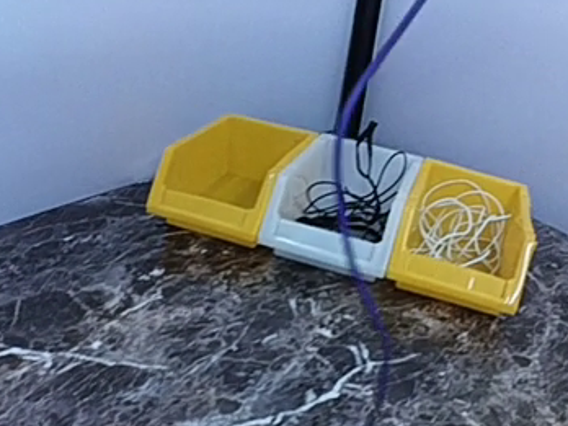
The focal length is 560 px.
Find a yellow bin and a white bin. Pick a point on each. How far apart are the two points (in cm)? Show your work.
Yellow bin: at (493, 294), depth ≈ 47.2 cm
White bin: at (312, 245), depth ≈ 50.8 cm
Gap in the image plane ≈ 16.4 cm
Depth gap = 50.8 - 47.2 = 3.6 cm
Distance = √(gap in the image plane² + depth gap²) = √(16.4² + 3.6²) = 16.8 cm
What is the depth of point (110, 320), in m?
0.424
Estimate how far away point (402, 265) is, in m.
0.487
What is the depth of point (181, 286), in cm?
47.9
